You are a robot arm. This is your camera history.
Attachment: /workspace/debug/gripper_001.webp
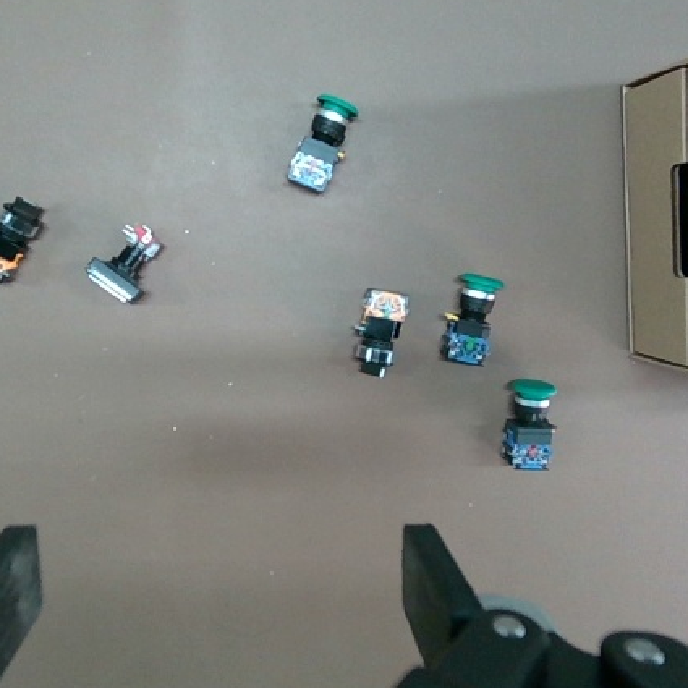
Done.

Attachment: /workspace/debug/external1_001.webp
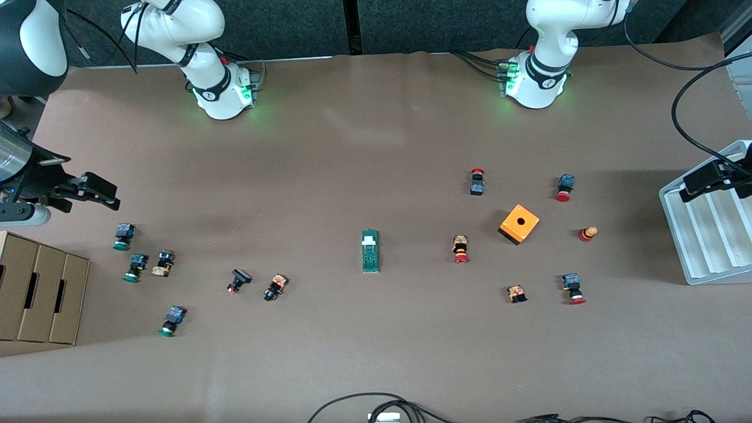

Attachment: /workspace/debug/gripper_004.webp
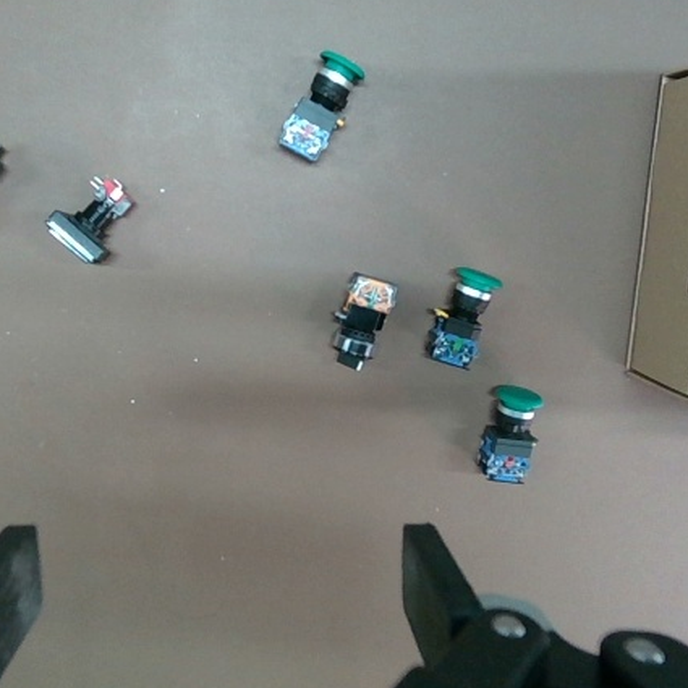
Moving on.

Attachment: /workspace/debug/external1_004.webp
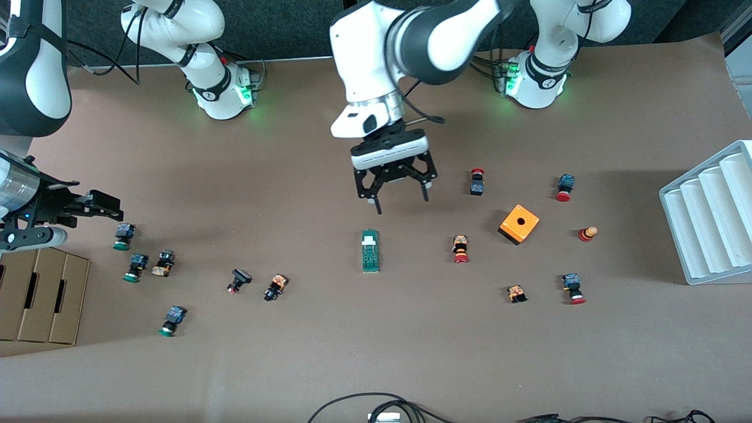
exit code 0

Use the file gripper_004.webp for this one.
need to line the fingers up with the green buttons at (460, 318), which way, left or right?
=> Right.
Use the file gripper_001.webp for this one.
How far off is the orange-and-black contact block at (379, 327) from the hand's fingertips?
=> ~0.413 meters.
